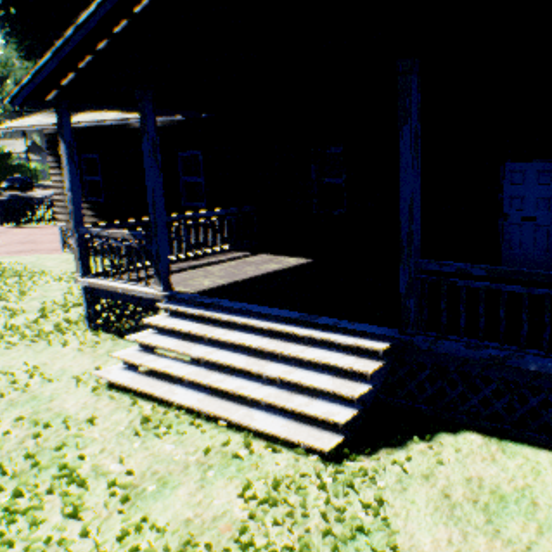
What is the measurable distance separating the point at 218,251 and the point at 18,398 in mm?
6506

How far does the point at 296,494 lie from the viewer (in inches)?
226

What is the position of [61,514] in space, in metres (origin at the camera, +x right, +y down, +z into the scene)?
(-2.00, 2.32, 5.95)

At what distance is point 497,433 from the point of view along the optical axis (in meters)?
6.43

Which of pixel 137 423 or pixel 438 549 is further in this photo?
pixel 137 423

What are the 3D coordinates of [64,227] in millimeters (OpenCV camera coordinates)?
(-7437, -1800, 22267)

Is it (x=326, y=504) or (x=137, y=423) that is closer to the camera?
(x=326, y=504)

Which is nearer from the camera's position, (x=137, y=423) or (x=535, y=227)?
(x=137, y=423)

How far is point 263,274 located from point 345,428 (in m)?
5.56

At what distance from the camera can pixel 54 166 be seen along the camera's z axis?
2179 centimetres

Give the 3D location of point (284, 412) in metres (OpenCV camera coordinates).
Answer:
(0.18, 1.84, 7.60)

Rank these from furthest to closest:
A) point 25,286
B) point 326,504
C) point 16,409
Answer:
point 25,286 > point 16,409 > point 326,504

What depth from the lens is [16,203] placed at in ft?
111

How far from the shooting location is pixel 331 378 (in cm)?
714

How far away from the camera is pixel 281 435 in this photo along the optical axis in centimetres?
666

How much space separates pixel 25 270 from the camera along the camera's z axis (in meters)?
18.8

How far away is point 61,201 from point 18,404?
47.5 ft

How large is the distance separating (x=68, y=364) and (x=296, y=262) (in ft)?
16.5

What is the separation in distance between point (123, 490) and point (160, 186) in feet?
17.6

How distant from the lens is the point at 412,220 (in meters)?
6.65

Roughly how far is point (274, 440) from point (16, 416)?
3713mm

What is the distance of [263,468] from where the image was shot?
632 cm

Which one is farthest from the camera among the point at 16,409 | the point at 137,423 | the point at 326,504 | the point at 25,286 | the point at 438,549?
the point at 25,286
